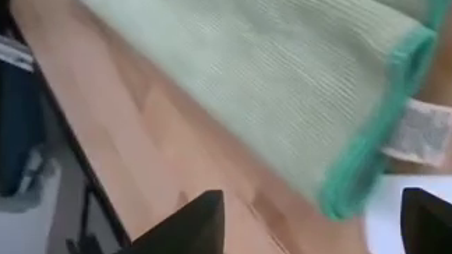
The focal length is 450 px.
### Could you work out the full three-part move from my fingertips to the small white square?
right: 37 mm, down: 48 mm, forward: 71 mm

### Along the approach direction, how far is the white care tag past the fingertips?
roughly 70 mm

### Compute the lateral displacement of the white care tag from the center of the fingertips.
right: 48 mm

